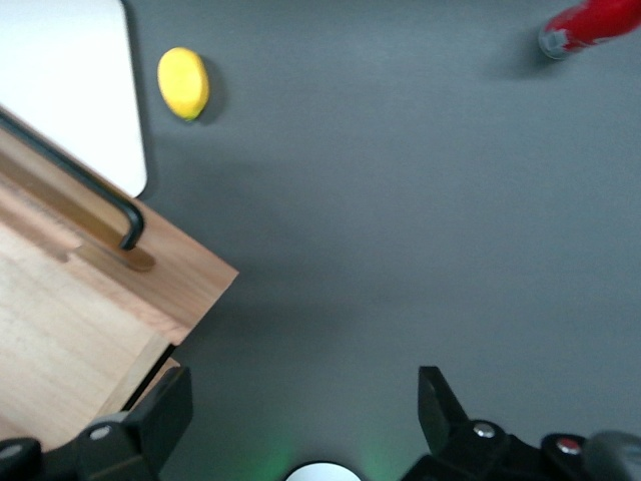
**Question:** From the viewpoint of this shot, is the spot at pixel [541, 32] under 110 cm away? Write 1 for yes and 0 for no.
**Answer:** 1

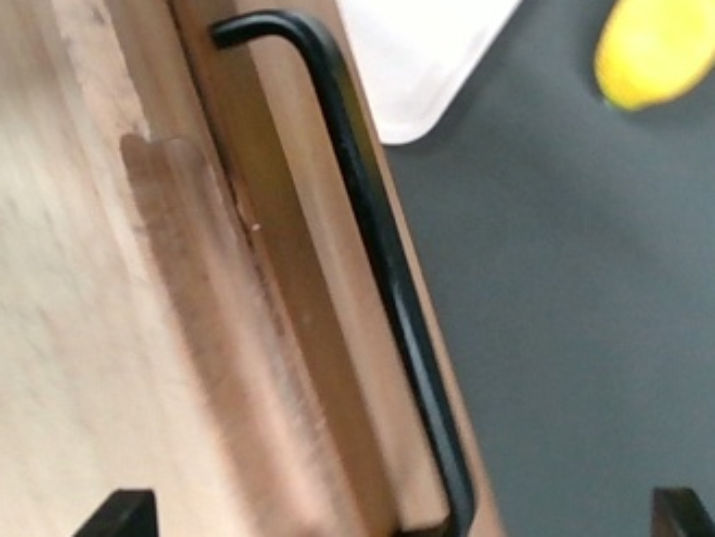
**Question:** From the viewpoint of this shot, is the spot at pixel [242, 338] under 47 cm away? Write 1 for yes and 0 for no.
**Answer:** 1

